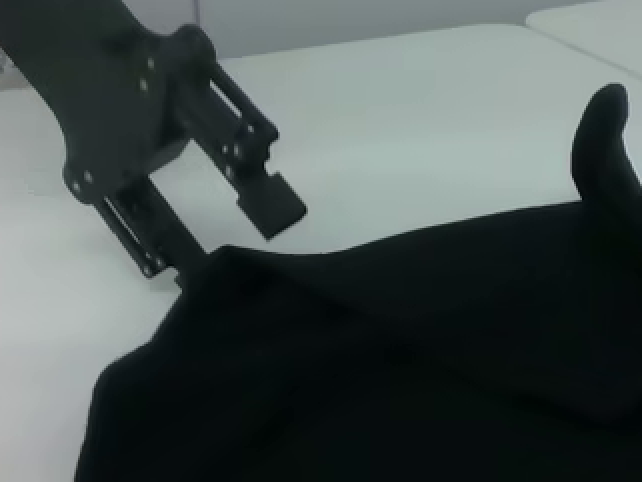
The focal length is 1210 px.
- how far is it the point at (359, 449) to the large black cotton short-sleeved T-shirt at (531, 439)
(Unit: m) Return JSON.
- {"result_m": 0.06}
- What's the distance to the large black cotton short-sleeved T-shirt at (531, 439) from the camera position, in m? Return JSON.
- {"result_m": 0.39}
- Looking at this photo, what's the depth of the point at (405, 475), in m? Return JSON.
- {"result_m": 0.38}
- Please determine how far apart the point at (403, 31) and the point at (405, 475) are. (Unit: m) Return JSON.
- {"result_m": 0.55}
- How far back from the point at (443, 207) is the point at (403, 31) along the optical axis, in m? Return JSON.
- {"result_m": 0.32}
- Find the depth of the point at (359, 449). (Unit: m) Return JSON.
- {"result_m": 0.39}
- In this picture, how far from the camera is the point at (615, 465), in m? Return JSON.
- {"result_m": 0.38}
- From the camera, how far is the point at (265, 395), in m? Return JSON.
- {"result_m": 0.42}
